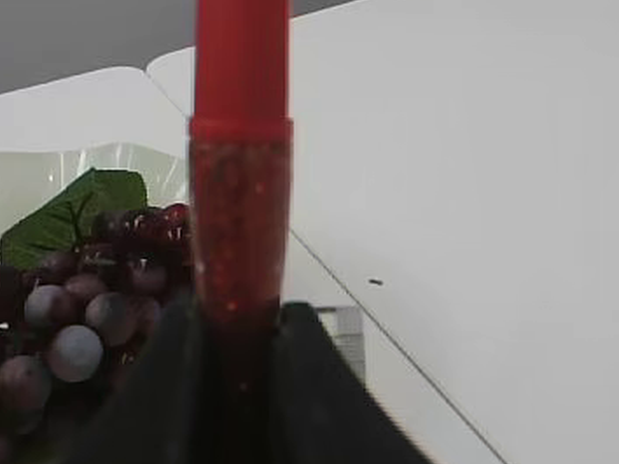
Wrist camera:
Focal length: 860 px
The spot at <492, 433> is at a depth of 0.33 m.
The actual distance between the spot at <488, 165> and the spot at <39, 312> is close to 0.29 m.
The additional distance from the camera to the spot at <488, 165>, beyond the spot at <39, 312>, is 0.20 m.
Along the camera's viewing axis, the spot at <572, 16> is 0.67 m out.
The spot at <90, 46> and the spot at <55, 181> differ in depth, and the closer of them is the spot at <55, 181>.
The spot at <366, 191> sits 0.48 m from the camera.
